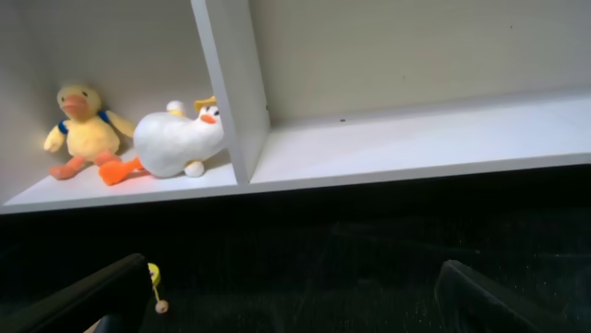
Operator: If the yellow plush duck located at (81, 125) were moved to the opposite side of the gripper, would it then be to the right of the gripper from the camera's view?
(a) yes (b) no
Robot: a
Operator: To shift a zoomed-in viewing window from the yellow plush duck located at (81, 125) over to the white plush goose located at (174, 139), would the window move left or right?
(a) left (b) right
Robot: b
